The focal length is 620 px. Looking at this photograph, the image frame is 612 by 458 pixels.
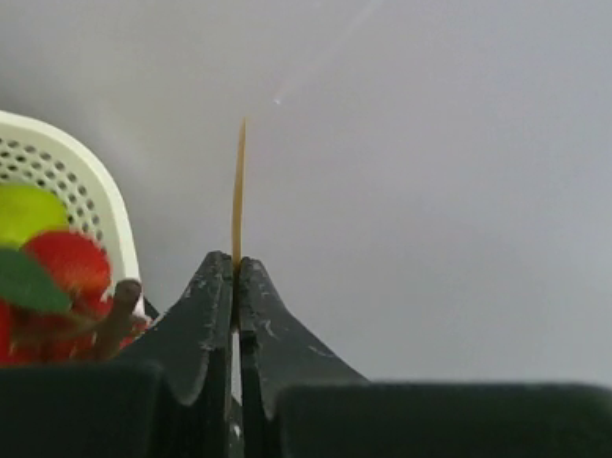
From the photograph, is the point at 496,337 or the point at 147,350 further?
the point at 496,337

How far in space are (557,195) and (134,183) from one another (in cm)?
28.3

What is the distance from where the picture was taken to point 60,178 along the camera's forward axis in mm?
433

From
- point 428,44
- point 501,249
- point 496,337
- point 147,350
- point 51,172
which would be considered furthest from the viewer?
point 51,172

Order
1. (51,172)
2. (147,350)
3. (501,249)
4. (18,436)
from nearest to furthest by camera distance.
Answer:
(18,436) < (147,350) < (501,249) < (51,172)

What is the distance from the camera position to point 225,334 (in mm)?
98

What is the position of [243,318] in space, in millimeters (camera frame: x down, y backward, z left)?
(15, -105, 11)

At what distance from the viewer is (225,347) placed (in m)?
0.093

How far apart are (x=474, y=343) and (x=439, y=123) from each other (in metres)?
0.155

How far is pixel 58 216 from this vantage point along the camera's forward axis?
0.418 m

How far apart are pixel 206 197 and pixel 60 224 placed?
0.106m

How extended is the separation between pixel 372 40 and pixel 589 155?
11.8cm

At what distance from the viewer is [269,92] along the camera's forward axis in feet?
1.158

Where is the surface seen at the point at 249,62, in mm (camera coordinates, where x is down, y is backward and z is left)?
(-96, -346, 33)

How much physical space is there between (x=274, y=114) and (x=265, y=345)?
28.1cm

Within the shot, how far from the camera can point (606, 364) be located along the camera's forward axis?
1.225 feet

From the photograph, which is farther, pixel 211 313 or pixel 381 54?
pixel 381 54

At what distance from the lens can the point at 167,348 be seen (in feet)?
0.295

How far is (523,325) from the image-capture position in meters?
0.381

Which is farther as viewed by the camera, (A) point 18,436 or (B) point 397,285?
(B) point 397,285

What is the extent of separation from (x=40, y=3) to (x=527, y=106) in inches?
12.03

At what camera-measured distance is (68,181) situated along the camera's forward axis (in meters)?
0.433

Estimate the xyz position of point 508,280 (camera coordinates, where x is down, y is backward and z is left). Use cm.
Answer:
(2.9, -36.6, -11.5)
